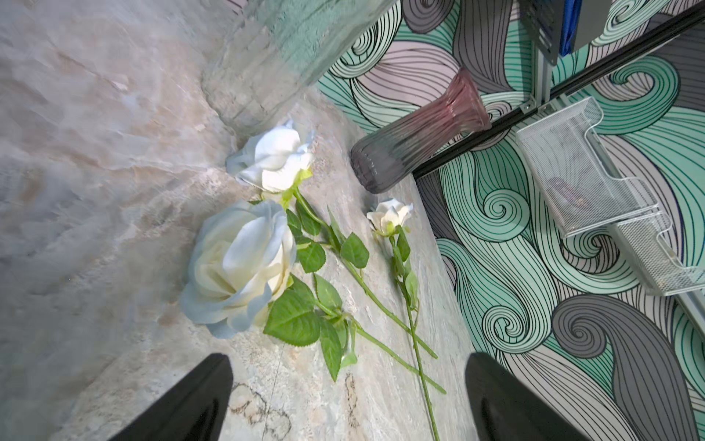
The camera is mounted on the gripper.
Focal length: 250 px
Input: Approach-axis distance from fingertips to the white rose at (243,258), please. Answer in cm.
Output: About 6.0 centimetres
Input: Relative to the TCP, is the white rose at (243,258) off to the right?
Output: No
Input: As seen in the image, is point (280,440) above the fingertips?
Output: No
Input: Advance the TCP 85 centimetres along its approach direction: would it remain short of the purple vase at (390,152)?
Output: No
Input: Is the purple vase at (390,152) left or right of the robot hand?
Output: Right
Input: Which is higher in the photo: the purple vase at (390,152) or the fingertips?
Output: The purple vase at (390,152)
